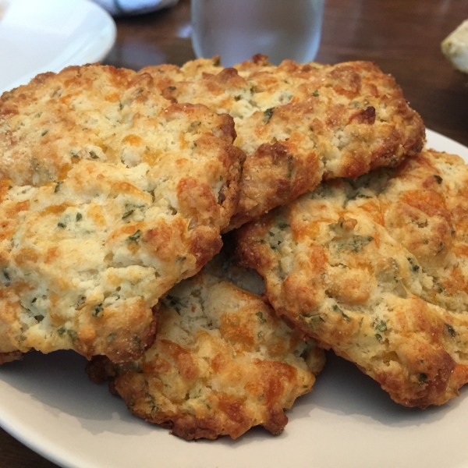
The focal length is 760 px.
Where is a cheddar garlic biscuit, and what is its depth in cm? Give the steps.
Position in the image: (299, 121)
Endpoints: (142, 72), (423, 140)
Apparent span = √((423 − 142)² + (140 − 72)²) = 289 px
Actual span ≈ 7.8 cm
Distance = focal length × actual span / apparent span = 760 × 7.8 / 289 = 20.5 cm
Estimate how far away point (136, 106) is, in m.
0.201
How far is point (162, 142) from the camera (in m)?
0.191
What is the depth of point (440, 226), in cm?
19.7
